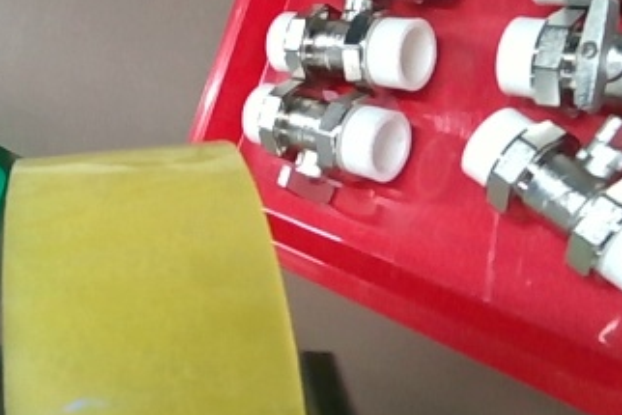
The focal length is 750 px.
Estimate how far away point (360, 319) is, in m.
0.43
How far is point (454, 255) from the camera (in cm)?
40.1
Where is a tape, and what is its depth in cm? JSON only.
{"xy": [147, 344], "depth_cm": 12.8}
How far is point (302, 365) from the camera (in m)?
0.14
